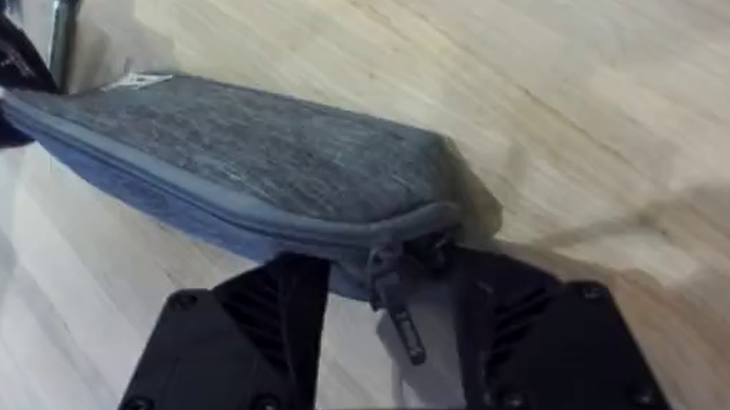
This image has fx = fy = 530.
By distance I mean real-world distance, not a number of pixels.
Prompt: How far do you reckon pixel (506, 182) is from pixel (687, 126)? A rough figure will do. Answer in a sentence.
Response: The actual distance between pixel (506, 182) and pixel (687, 126) is close to 7 cm.

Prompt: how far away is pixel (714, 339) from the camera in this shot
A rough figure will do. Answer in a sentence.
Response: Relative to the camera, pixel (714, 339) sits at a depth of 18 cm.

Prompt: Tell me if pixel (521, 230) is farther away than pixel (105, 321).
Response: No

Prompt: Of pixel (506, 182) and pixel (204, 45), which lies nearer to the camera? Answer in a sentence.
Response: From the camera's viewpoint, the closer of pixel (506, 182) and pixel (204, 45) is pixel (506, 182).

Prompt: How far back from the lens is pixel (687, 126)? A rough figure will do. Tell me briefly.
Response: The distance between the lens and pixel (687, 126) is 19 cm.

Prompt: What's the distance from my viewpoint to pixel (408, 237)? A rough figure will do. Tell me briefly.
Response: In camera coordinates, pixel (408, 237) has a depth of 20 cm.

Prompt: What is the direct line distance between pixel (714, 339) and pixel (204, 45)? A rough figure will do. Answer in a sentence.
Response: The actual distance between pixel (714, 339) and pixel (204, 45) is close to 30 cm.

